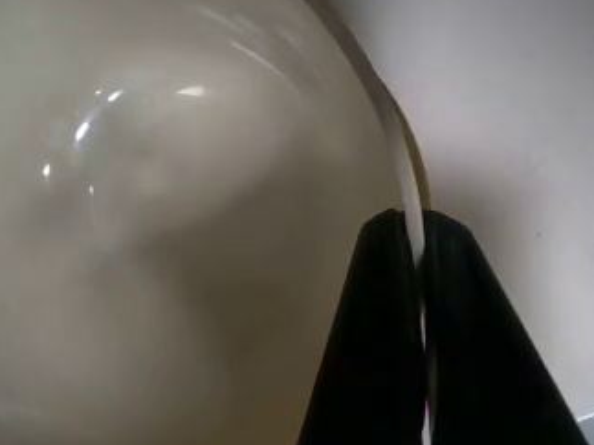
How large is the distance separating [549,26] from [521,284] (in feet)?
0.261

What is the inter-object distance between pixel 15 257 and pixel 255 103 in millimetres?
91

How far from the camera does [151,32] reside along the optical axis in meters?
0.183

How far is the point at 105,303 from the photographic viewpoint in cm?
20.6

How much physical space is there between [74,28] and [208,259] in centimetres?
7.9

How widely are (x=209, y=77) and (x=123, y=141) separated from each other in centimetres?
3.7

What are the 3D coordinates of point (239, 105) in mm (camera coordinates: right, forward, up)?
(-17, 192, 36)

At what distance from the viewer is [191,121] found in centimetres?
19.9

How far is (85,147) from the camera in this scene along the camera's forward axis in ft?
0.672

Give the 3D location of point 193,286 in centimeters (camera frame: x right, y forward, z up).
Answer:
(-3.3, 20.6, -2.1)

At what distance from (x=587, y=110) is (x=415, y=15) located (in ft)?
0.214

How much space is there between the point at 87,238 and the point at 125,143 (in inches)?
1.33

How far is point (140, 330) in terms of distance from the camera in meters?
0.203

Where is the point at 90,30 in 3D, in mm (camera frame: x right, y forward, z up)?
(-58, 183, 55)

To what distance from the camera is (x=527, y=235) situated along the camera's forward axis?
0.581 ft

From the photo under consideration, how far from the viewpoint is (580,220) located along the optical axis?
0.557 feet

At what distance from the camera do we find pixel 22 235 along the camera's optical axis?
204mm

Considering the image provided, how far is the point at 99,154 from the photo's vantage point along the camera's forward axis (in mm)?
206
